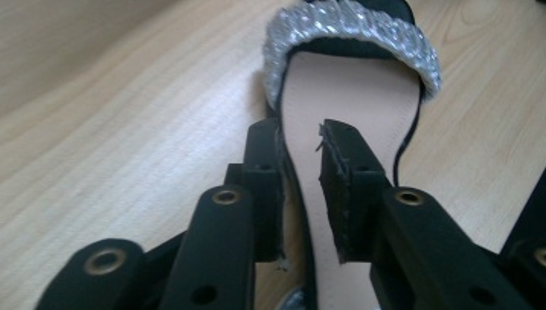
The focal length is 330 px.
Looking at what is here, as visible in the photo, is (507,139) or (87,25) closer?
(87,25)

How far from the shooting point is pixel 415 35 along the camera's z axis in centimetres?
16.7

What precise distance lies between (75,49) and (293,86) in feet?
0.367

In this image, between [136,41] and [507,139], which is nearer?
[136,41]

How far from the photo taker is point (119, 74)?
0.167m

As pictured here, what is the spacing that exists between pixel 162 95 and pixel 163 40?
3.3 centimetres

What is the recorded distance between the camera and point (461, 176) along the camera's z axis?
0.623 ft

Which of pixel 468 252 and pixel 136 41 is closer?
pixel 468 252

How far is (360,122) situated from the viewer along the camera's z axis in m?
0.172

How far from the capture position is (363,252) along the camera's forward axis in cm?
8.5

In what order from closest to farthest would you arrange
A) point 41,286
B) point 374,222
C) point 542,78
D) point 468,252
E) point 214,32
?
1. point 468,252
2. point 374,222
3. point 41,286
4. point 214,32
5. point 542,78

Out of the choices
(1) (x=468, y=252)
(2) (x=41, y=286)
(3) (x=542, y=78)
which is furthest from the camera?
(3) (x=542, y=78)

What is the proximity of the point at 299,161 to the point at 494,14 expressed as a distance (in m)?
0.205

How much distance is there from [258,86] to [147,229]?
0.092m

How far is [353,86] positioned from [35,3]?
0.170 m

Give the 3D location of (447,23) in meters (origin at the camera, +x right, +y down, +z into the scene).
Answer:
(0.122, -0.092, 0.227)

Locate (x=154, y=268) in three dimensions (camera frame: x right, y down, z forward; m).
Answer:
(-0.024, 0.023, 0.067)

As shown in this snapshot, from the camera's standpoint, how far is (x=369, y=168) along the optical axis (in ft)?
0.265

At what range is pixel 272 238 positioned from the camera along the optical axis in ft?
0.279

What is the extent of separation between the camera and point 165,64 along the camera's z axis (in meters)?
0.173

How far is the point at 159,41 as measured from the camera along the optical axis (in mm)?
177

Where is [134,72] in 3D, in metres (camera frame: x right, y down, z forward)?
(-0.071, -0.042, 0.169)

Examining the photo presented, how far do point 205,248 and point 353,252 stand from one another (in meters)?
0.042
